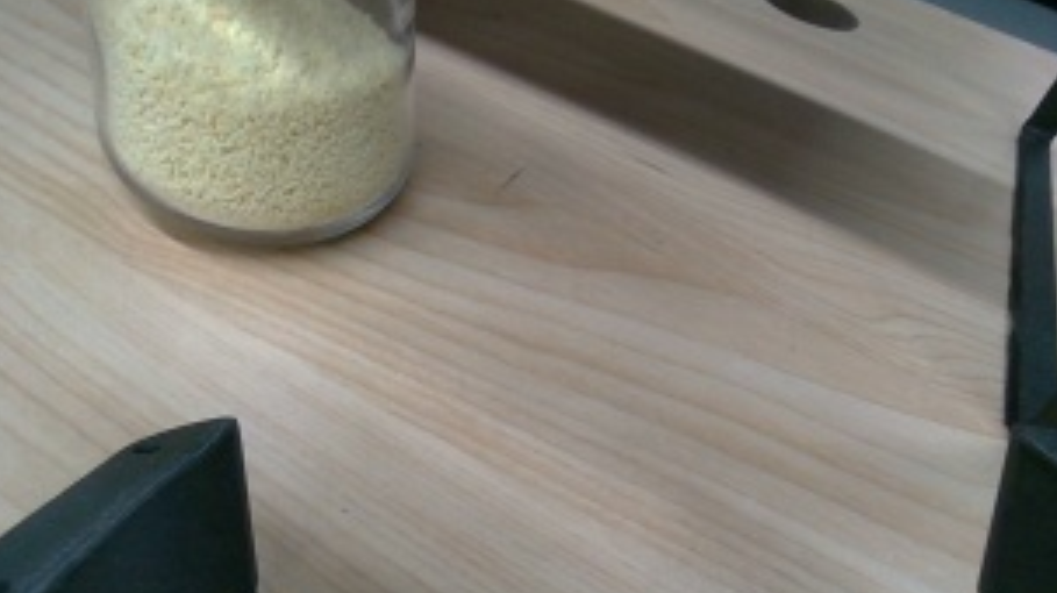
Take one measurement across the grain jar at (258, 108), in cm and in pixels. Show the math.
True span ≈ 3.9 cm
Edges: (99, 108), (409, 108)
Span in the image = 409 − 99 = 310 px
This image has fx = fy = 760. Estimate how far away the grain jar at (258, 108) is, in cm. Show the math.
Distance = focal length × true span ÷ span in the image = 760 × 3.9 ÷ 310 = 9.6 cm
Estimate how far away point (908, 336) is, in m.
0.125
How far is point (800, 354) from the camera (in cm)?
11.6
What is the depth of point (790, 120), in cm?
16.9
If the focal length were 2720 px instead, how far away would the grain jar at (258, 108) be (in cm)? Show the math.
Distance = focal length × true span ÷ span in the image = 2720 × 3.9 ÷ 310 = 34.2 cm
